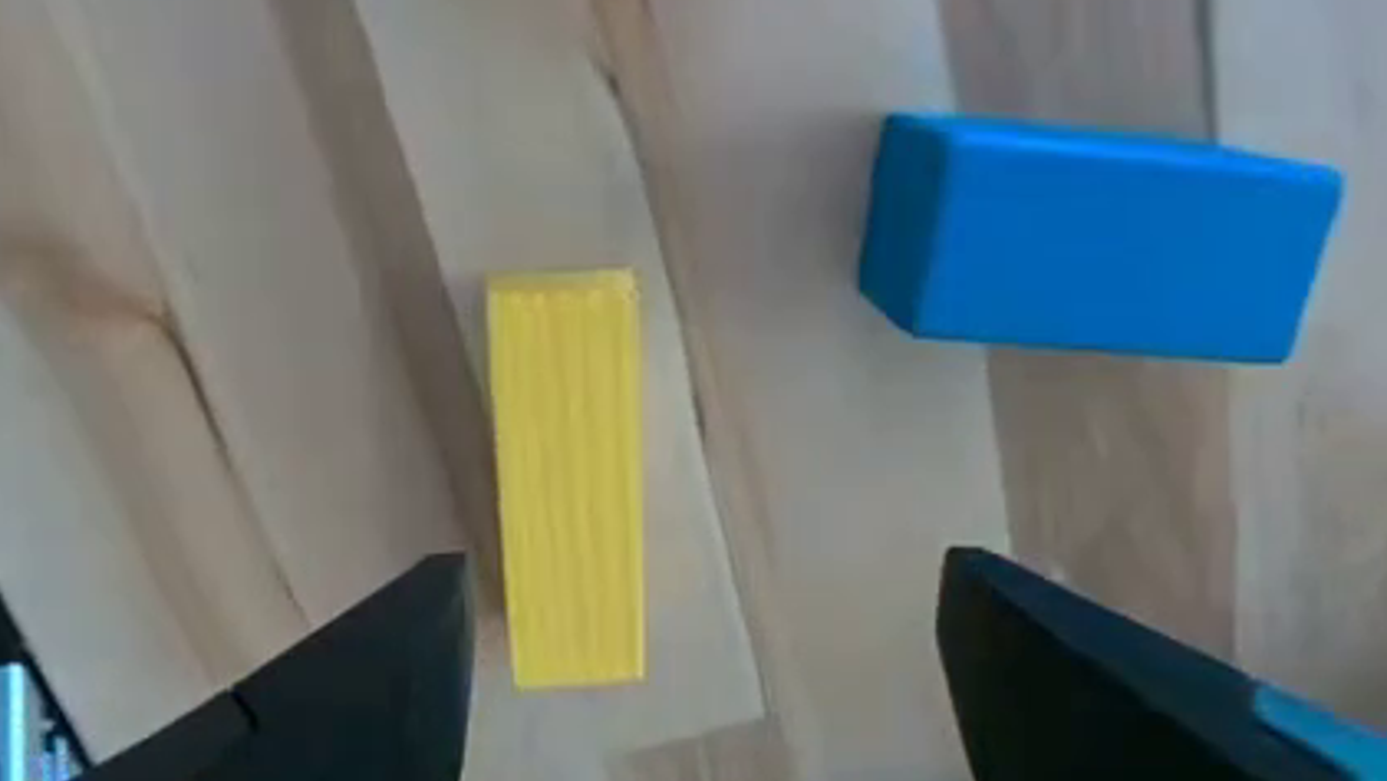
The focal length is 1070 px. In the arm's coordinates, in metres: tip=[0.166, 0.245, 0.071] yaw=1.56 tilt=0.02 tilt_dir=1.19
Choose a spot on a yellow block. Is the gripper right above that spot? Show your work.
Yellow block: at (565, 314)
Spot straight below the gripper: (663, 347)
Error right in the picture ≈ -0.017 m
Error up in the picture ≈ 0.010 m
Picture right, in the arm's axes = (cos(yaw), sin(yaw)) = (cos(1.56), sin(1.56)) = (0.011, 1.000)
Picture up, in the arm's axes = (-sin(yaw), cos(yaw)) = (-1.000, 0.011)
Move = error right × picture right + error up × picture up = -0.017 × (0.011, 1.000) + 0.010 × (-1.000, 0.011) = (-0.010, -0.017) m
Goal = tip + move = (0.166, 0.245) + (-0.010, -0.017) = (0.156, 0.228) m
Length of the move = √((-0.010)² + (-0.017)²) = 0.01972 m
Lined up (within 0.02 m)? 0.01972 < 0.02, so yes
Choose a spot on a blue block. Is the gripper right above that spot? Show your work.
Blue block: at (1062, 238)
Spot straight below the gripper: (663, 347)
Error right in the picture ≈ 0.055 m
Error up in the picture ≈ 0.025 m
Picture right, in the arm's axes = (cos(yaw), sin(yaw)) = (cos(1.56), sin(1.56)) = (0.011, 1.000)
Picture up, in the arm's axes = (-sin(yaw), cos(yaw)) = (-1.000, 0.011)
Move = error right × picture right + error up × picture up = 0.055 × (0.011, 1.000) + 0.025 × (-1.000, 0.011) = (-0.024, 0.055) m
Goal = tip + move = (0.166, 0.245) + (-0.024, 0.055) = (0.142, 0.300) m
Length of the move = √((-0.024)² + 0.055²) = 0.060 m
Lined up (within 0.02 m)? 0.060 ≥ 0.02, so no
